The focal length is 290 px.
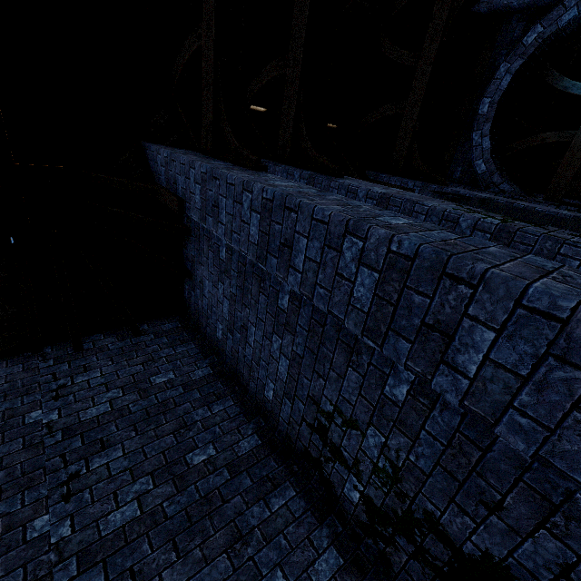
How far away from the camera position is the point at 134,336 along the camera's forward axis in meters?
5.54

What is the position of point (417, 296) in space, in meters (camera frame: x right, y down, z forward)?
(0.78, 0.04, 1.78)

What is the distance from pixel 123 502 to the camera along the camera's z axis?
3156 millimetres

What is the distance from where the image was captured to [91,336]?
212 inches

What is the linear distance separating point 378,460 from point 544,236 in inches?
103

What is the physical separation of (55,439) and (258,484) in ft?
8.51

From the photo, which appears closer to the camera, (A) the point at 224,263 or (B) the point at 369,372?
(B) the point at 369,372

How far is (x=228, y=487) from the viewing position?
3.45m

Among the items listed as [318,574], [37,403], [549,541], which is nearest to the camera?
[549,541]

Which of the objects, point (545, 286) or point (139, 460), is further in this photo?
point (139, 460)

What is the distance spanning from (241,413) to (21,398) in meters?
3.05

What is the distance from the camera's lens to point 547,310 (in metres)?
1.31

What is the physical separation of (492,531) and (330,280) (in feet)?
6.69

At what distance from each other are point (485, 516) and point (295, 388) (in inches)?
79.9

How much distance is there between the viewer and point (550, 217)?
4.86 m

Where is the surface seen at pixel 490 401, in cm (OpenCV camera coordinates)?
(108, 60, 156)

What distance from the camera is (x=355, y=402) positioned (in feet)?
9.11

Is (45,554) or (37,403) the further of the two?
(37,403)

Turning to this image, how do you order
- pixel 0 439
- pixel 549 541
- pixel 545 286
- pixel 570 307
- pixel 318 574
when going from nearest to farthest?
pixel 570 307 < pixel 545 286 < pixel 549 541 < pixel 318 574 < pixel 0 439

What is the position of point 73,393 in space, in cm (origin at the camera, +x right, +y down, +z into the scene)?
(-318, 151, 425)

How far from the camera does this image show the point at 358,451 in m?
2.87

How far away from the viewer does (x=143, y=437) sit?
3.83m

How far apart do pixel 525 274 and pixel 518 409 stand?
2.25ft
